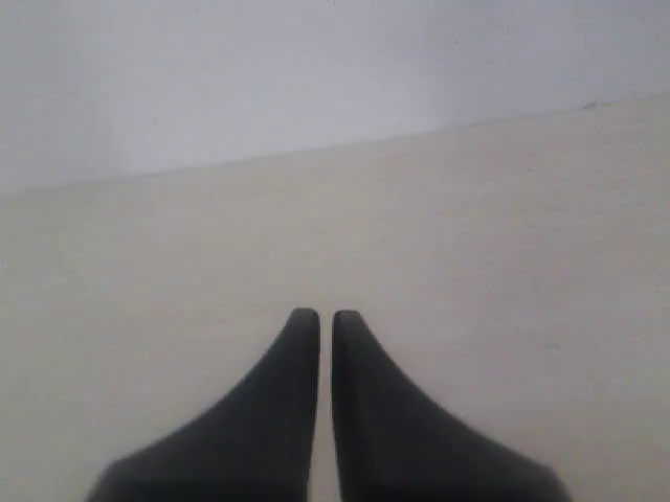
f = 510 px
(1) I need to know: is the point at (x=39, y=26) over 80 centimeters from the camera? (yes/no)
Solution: no
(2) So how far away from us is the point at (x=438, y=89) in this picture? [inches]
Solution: 25 inches
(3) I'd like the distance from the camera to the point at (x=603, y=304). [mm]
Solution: 366 millimeters
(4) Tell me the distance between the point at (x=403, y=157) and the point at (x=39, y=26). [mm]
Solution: 416 millimeters
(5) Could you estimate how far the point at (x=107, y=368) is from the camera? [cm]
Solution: 38 centimeters
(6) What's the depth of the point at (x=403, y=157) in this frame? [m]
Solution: 0.61 meters
